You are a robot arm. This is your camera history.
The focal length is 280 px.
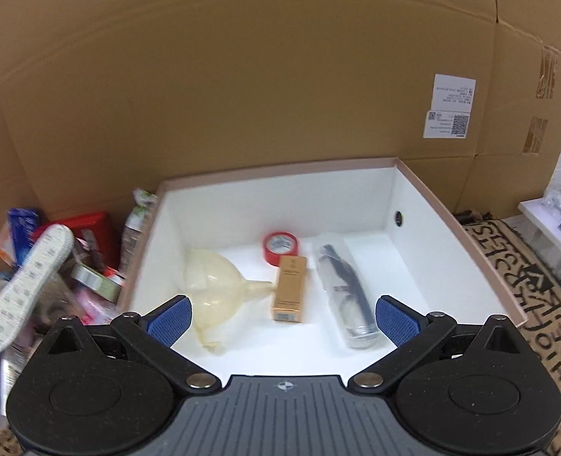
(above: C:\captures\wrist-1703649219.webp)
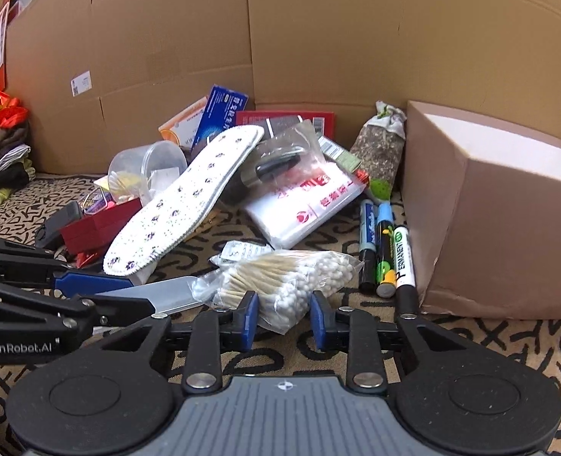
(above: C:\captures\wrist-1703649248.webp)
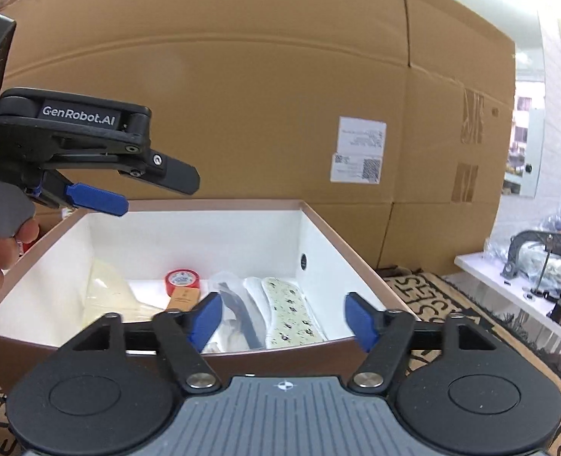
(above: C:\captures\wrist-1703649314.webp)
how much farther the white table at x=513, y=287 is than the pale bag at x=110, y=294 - 0.12 m
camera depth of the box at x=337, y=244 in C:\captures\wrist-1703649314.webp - 0.27 m
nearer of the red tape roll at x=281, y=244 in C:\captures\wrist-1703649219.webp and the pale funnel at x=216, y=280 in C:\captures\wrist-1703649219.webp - the pale funnel
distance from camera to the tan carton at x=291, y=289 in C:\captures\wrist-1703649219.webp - 0.31 m
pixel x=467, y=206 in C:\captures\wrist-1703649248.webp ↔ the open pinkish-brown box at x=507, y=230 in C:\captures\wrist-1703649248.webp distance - 0.03 m
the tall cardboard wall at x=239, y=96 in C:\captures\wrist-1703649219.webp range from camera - 0.28 m
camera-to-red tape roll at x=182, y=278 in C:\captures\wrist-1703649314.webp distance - 0.35 m
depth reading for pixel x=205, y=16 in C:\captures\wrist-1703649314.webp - 0.27 m
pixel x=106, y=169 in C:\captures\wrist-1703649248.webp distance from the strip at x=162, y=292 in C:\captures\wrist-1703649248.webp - 0.51 m
